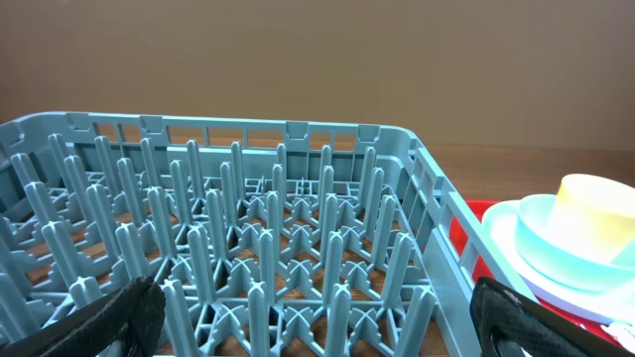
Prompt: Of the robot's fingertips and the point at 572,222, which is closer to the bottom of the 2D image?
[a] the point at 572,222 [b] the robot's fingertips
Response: [b]

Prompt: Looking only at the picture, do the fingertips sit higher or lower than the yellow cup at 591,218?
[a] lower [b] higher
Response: [a]

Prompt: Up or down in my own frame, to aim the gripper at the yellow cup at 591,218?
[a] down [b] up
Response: [a]

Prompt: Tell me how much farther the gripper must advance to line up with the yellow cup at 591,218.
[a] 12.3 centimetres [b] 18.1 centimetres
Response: [b]

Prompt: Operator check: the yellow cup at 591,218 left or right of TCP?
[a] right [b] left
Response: [a]

